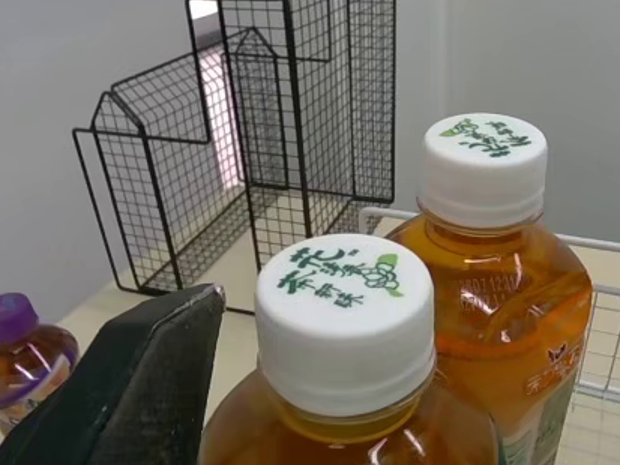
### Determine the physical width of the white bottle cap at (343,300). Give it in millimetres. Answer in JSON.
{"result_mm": 27}

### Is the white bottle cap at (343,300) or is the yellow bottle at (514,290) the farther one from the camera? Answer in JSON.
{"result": "yellow bottle"}

